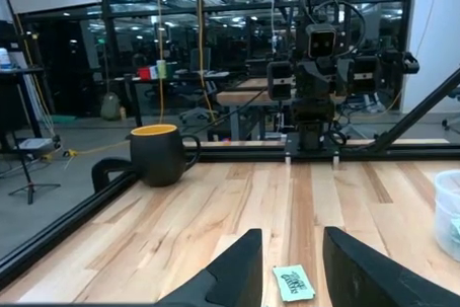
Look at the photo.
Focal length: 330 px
The green-and-white packet at (x=296, y=289) — how far ahead of the fingertips along the approach axis? Tell me briefly.
19.6 cm in the pointing direction.
